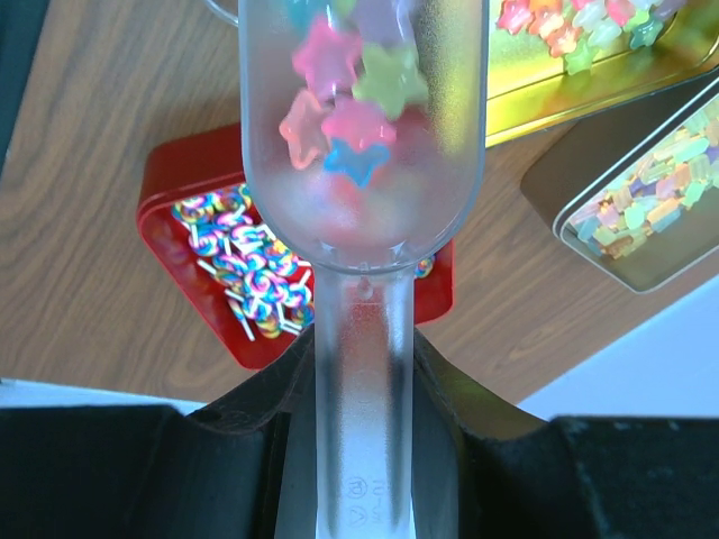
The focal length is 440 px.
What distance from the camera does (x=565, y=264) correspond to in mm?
462

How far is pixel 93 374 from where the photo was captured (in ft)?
1.354

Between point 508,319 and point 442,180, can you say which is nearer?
point 442,180

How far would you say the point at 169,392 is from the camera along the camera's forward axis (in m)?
0.463

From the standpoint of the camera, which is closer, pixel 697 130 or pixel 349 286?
pixel 349 286

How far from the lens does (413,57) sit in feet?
0.312

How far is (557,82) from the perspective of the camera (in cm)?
29.1

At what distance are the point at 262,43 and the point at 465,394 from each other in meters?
0.085

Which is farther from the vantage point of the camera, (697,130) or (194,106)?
(697,130)

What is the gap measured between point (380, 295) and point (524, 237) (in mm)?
339

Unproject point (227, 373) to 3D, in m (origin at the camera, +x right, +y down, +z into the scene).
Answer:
(-0.148, 0.101, 0.462)

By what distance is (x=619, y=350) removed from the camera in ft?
2.067

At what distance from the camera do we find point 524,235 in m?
0.412

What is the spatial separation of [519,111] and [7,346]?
0.434 metres

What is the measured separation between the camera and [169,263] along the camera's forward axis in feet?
0.891

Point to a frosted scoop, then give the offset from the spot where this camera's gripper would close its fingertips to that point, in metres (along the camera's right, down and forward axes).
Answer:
[365,213], offset (0.001, -0.033, -0.046)

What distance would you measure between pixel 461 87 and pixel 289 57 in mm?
38

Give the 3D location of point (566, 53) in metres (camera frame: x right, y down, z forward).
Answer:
(0.128, -0.144, 0.281)
